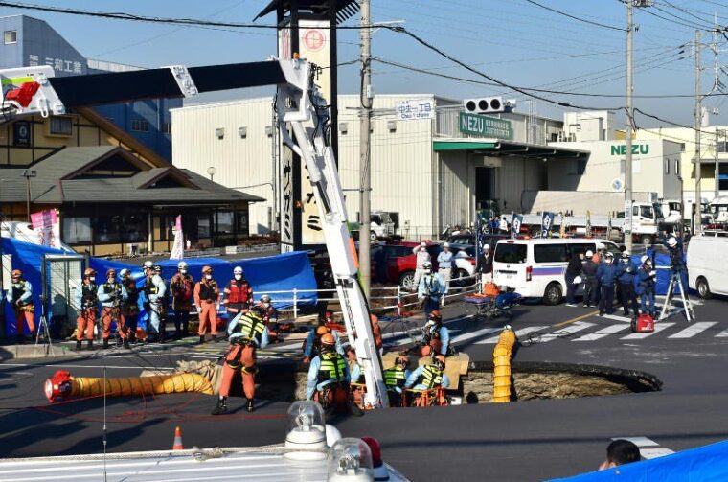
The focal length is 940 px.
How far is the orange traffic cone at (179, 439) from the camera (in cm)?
887.5
